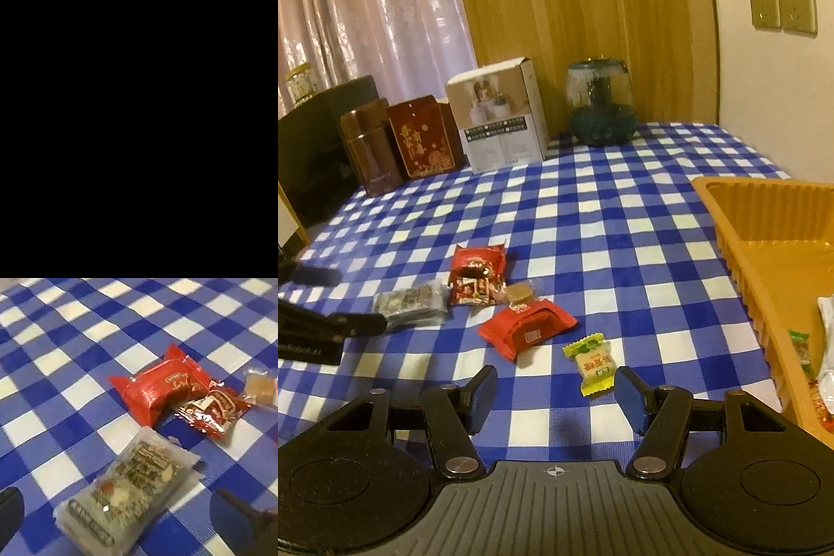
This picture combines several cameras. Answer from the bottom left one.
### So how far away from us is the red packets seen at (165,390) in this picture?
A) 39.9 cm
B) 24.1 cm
B) 24.1 cm

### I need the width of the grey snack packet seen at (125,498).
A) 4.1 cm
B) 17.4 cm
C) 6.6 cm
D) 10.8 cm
A) 4.1 cm

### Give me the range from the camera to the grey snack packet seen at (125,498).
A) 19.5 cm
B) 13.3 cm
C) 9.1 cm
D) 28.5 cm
A) 19.5 cm

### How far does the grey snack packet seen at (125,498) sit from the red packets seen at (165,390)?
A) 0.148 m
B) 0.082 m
B) 0.082 m

